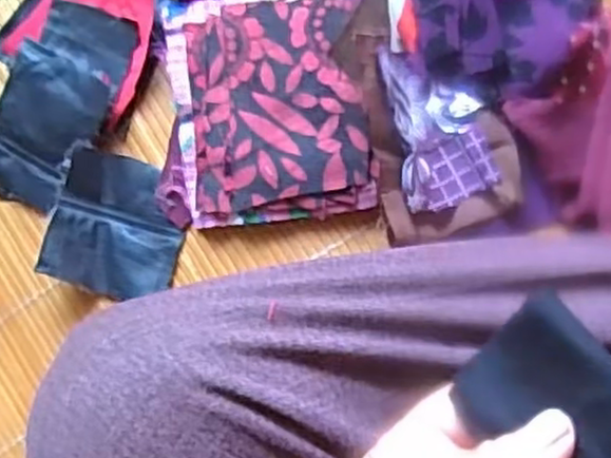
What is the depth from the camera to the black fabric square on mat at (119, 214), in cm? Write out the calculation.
Edge pixels: (136, 159), (96, 295)
Physical size across the view ≈ 7.7 cm
Size in the image = √((136 − 96)² + (295 − 159)²) = 142 px
Focal length ≈ 770 px
Distance from the camera = focal length × physical size / size in the image = 770 × 7.7 / 142 = 41.8 cm
